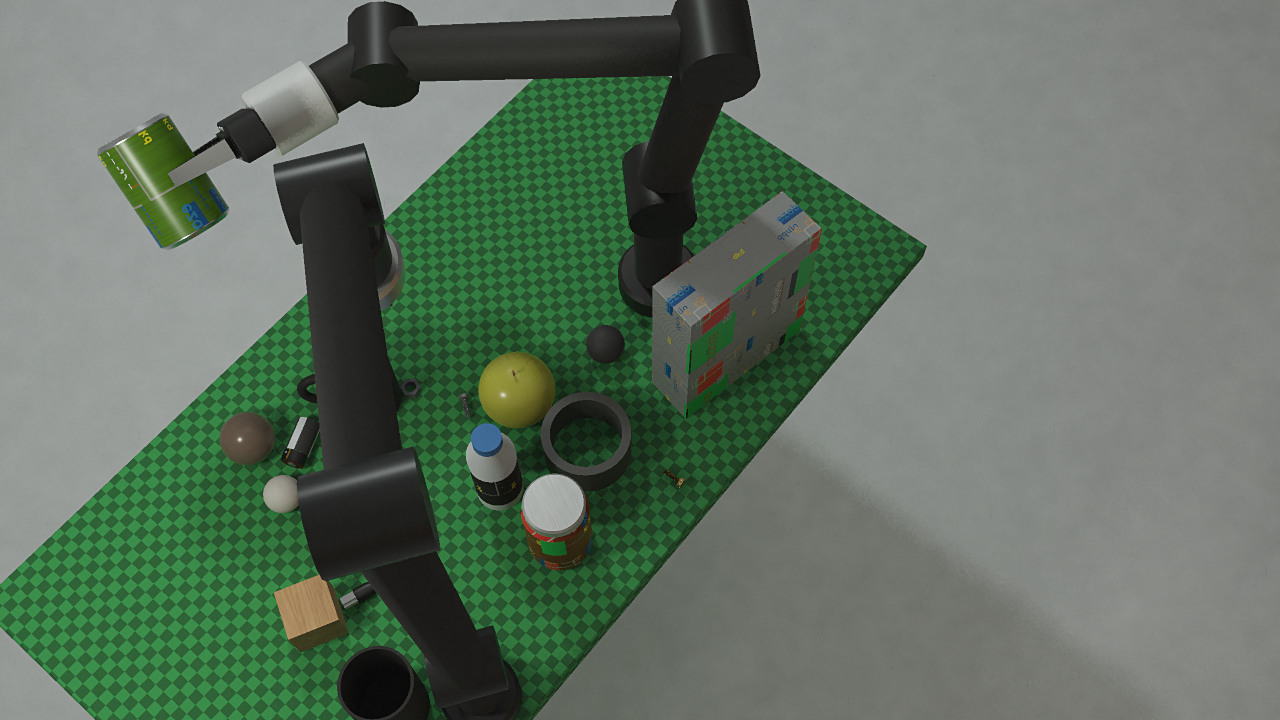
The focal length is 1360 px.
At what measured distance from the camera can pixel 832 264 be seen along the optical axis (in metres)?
1.572

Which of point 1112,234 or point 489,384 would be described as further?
point 1112,234

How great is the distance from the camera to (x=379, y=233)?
41.25 inches

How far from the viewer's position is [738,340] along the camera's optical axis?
141.4cm

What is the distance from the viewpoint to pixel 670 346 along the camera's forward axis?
137.7 cm

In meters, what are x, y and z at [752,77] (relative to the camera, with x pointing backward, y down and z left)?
(-1.171, -0.242, -0.097)

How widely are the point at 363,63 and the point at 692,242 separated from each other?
1.512 feet

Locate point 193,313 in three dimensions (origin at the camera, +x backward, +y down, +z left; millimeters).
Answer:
(-2355, -80, 770)

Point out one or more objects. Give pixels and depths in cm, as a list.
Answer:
- block [311, 613]: 134.4 cm
- can [155, 188]: 124.8 cm

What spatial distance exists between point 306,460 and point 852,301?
629mm

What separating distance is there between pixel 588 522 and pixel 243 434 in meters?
0.379

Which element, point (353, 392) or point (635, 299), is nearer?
point (353, 392)

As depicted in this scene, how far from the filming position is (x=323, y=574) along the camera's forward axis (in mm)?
738

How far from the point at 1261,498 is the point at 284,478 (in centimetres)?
157.6

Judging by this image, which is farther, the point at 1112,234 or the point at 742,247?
the point at 1112,234

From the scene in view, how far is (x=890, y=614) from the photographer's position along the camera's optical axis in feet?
6.943

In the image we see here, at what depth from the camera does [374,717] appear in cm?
134.6

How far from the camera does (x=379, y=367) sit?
0.823 meters
